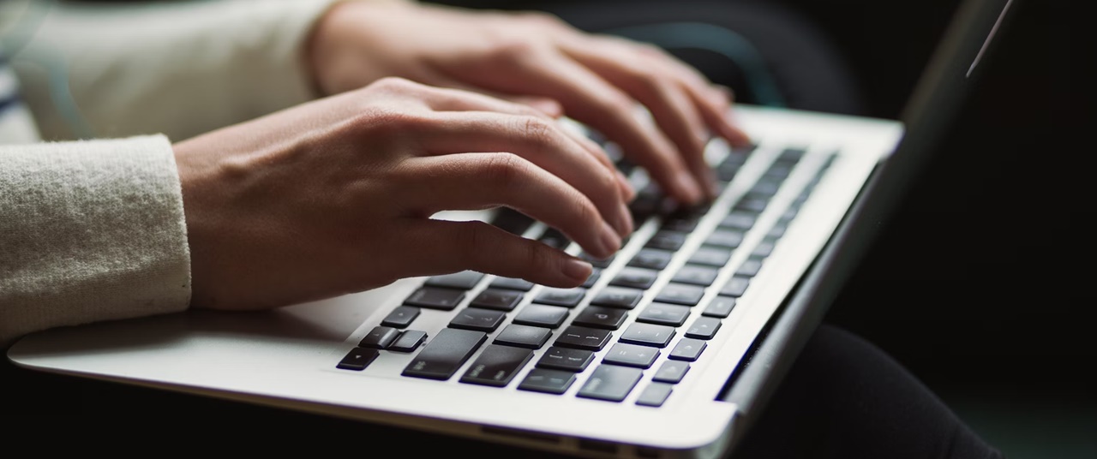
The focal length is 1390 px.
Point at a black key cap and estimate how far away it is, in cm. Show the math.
Location: (445, 354)
Edge pixels: (404, 375), (482, 332)
Apparent size = sqrt((482 - 404)^2 + (375 - 332)^2) = 89 px
Actual size: about 3.2 cm
Distance = focal length * actual size / apparent size = 1390 * 3.2 / 89 = 50.0 cm
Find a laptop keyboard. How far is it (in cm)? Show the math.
Location: (599, 306)
Edge pixels: (340, 368), (831, 157)
Apparent size = sqrt((831 - 340)^2 + (368 - 157)^2) = 534 px
Actual size: about 19.9 cm
Distance = focal length * actual size / apparent size = 1390 * 19.9 / 534 = 51.8 cm
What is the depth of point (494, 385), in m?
0.47
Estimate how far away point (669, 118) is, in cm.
68.1
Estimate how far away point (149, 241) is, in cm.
51.1
